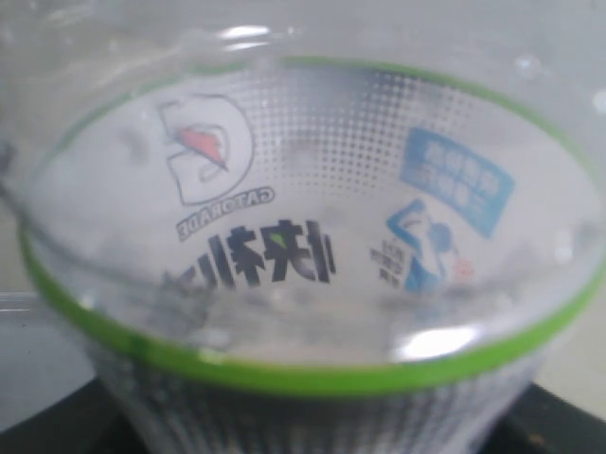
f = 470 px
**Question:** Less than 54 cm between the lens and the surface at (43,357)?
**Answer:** Yes.

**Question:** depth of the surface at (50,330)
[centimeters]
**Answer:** 30 cm.

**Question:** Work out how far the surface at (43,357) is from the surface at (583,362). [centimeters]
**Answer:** 33 cm.

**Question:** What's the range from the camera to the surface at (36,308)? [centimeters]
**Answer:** 32 cm.

